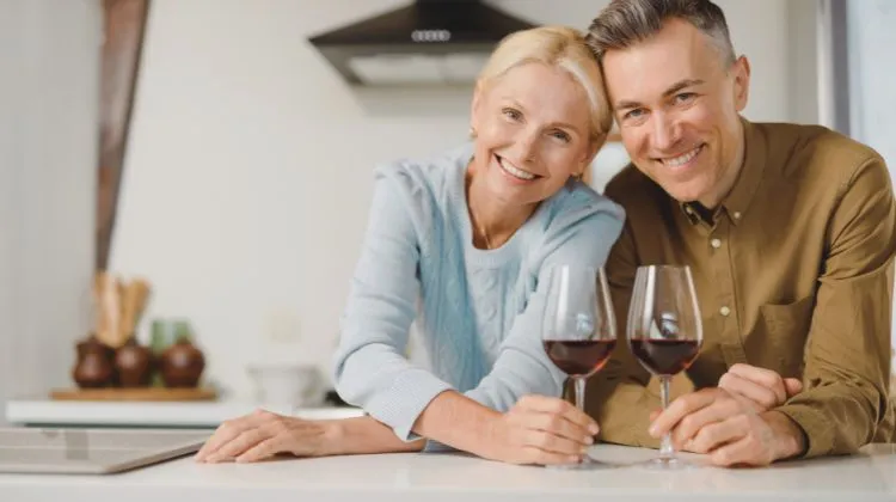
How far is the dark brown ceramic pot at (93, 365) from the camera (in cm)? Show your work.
Opposite edges: (92, 335), (92, 388)
Physical span ≈ 18.0 cm
Span in the image = 388 − 335 = 53 px
Focal length ≈ 1070 px
Distance = focal length × physical span / span in the image = 1070 × 18.0 / 53 = 363.4 cm
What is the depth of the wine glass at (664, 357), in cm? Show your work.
Opposite edges: (664, 265), (664, 465)
Physical span ≈ 23.6 cm
Span in the image = 465 − 265 = 200 px
Distance = focal length × physical span / span in the image = 1070 × 23.6 / 200 = 126.3 cm
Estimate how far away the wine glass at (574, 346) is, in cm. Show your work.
Opposite edges: (581, 266), (581, 410)
Physical span ≈ 16.8 cm
Span in the image = 410 − 266 = 144 px
Distance = focal length × physical span / span in the image = 1070 × 16.8 / 144 = 124.8 cm
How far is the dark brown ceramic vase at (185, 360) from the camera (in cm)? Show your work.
Opposite edges: (182, 338), (182, 388)
Physical span ≈ 17.2 cm
Span in the image = 388 − 338 = 50 px
Distance = focal length × physical span / span in the image = 1070 × 17.2 / 50 = 368.1 cm
